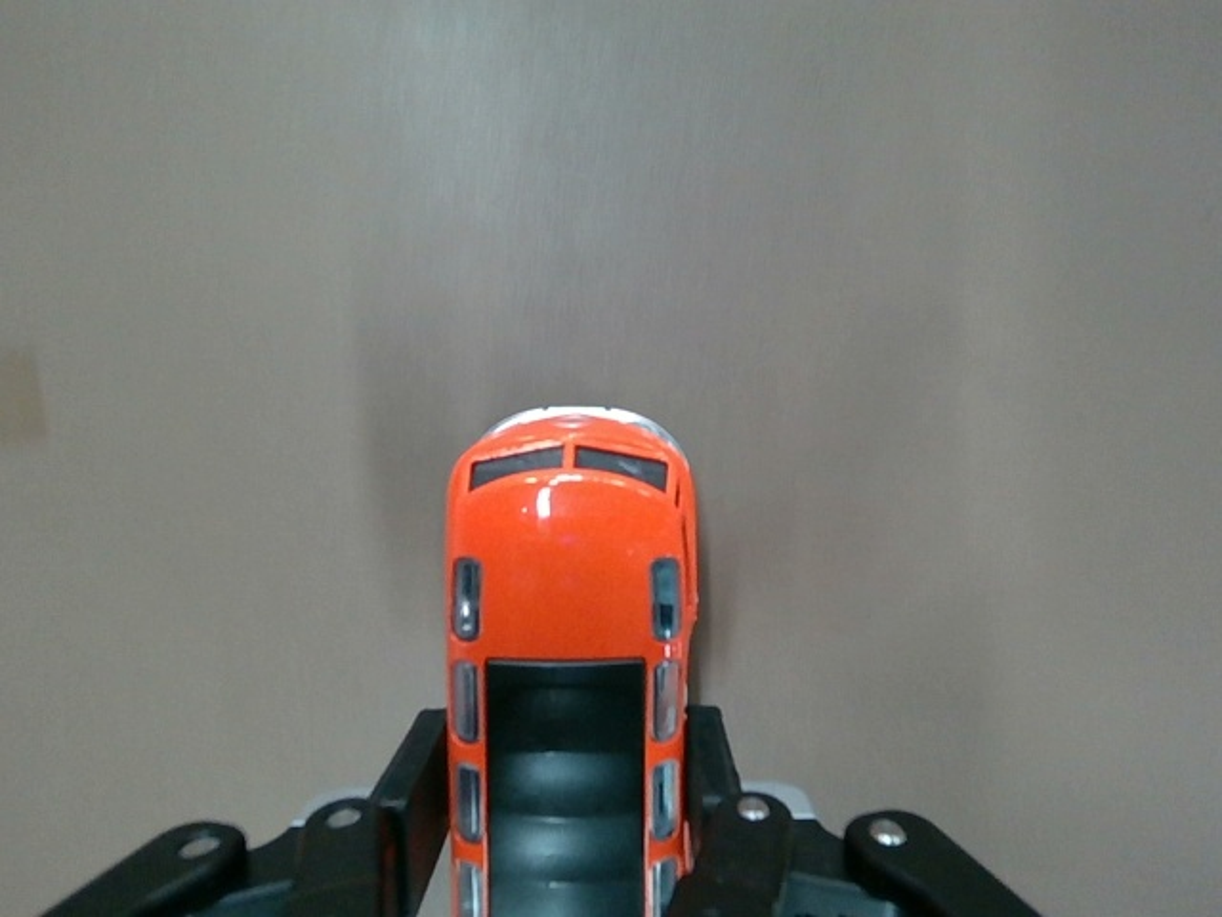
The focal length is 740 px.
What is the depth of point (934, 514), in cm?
17.4
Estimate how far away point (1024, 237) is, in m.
0.170
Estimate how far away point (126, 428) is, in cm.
17.4
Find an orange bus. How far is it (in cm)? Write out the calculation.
Position in the image: (569, 520)
Opposite edges: (447, 661), (686, 661)
Size in the image = 686 − 447 = 239 px
True size ≈ 4.2 cm
Depth = focal length × true size / size in the image = 740 × 4.2 / 239 = 13.0 cm
